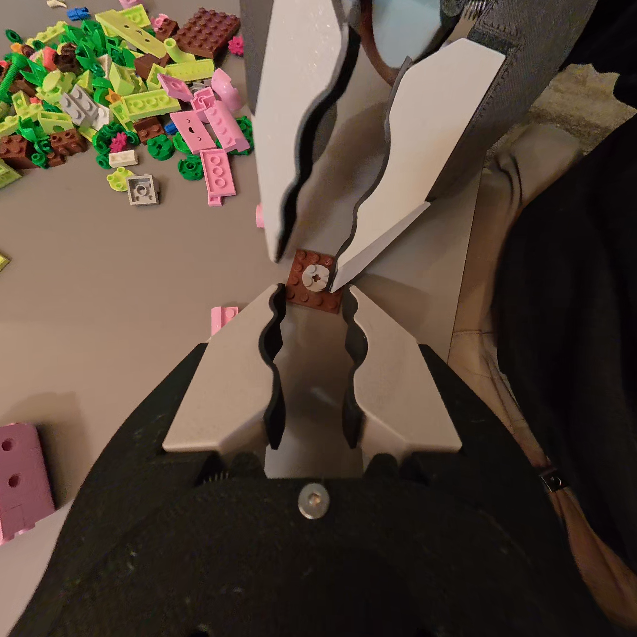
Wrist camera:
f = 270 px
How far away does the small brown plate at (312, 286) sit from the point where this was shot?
15.0 cm
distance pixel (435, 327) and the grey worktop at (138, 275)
17.4 cm
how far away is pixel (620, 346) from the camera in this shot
13.0 cm
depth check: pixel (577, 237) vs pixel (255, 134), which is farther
pixel (577, 237)
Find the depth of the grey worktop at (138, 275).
15.7 cm
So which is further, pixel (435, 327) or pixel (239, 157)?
pixel (239, 157)
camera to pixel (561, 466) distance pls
16.8 cm
